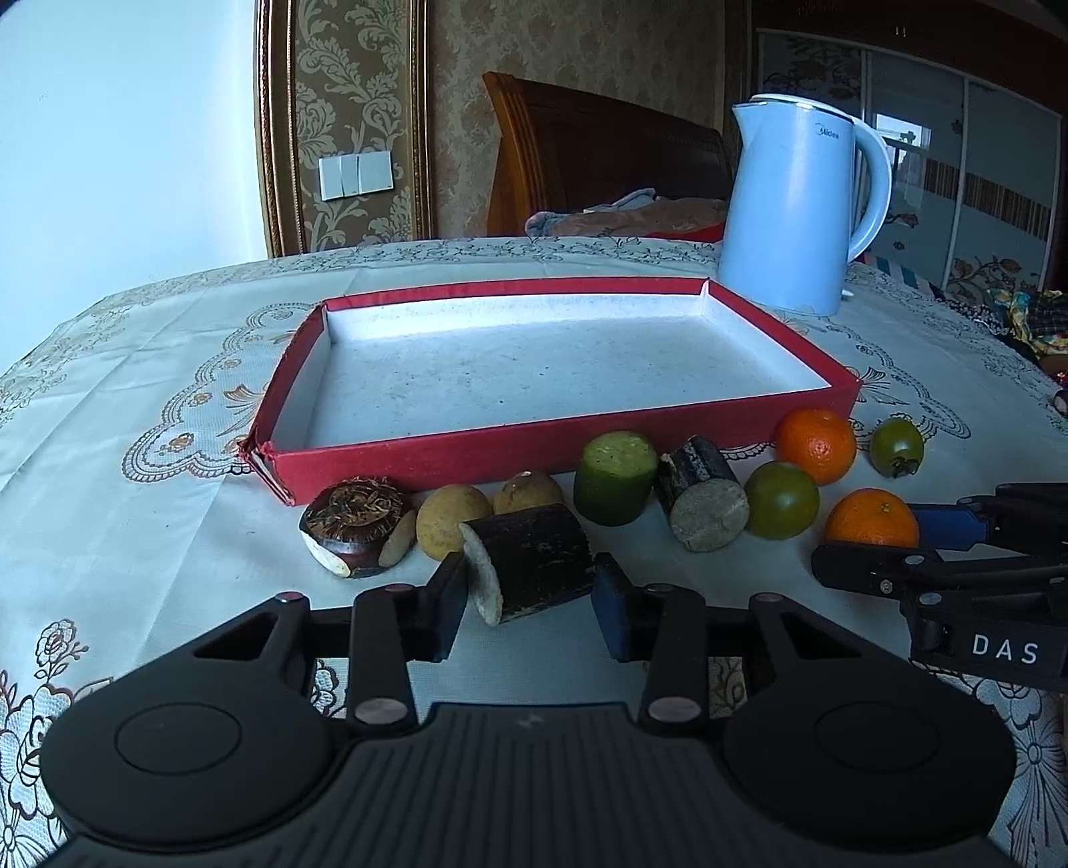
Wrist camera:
Prompt: How wide does the green cucumber chunk measure, in m?
Response: approximately 0.030 meters

Prompt: I want the one farther from the camera, the wooden headboard or the red tray.
Response: the wooden headboard

Prompt: Which object has the greater depth, the patterned tablecloth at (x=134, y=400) or the pale blue kettle?
Response: the pale blue kettle

